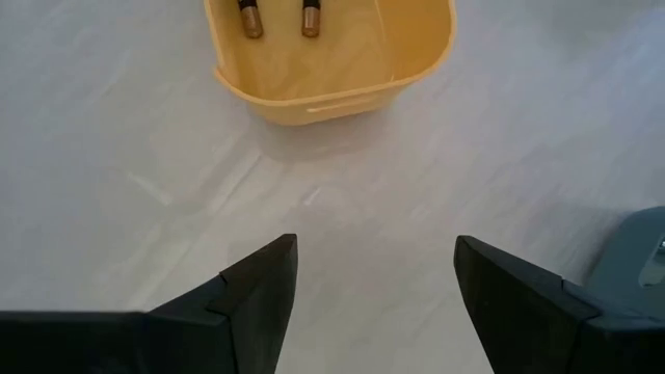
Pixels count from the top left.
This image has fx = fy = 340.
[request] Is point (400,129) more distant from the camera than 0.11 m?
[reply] yes
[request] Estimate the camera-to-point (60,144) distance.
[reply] 0.180 m
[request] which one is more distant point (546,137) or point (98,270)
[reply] point (546,137)
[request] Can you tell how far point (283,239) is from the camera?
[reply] 0.100 m
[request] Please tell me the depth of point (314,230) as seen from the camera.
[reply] 0.187 m
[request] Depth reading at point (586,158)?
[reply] 0.204 m
